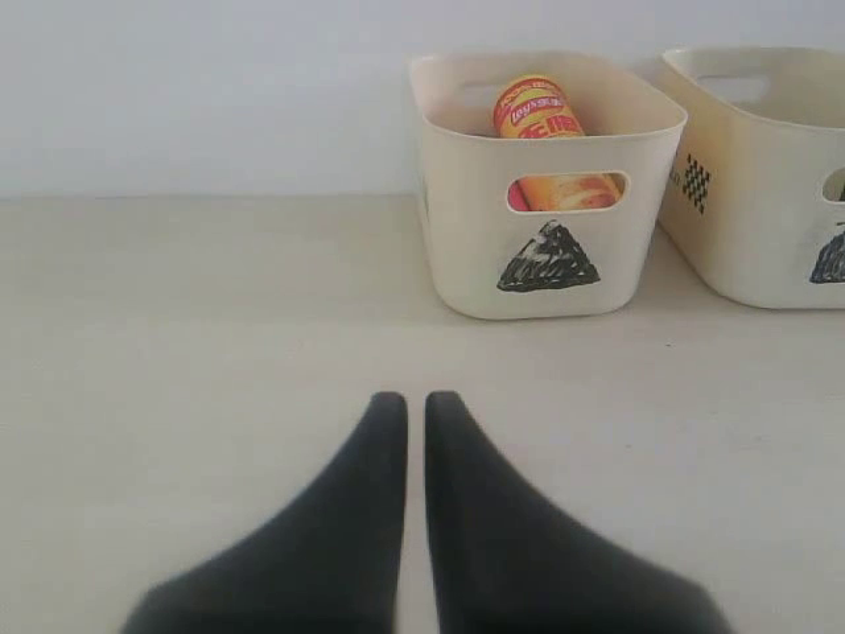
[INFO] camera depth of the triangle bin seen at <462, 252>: 461 millimeters.
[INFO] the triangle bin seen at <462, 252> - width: 168 millimeters.
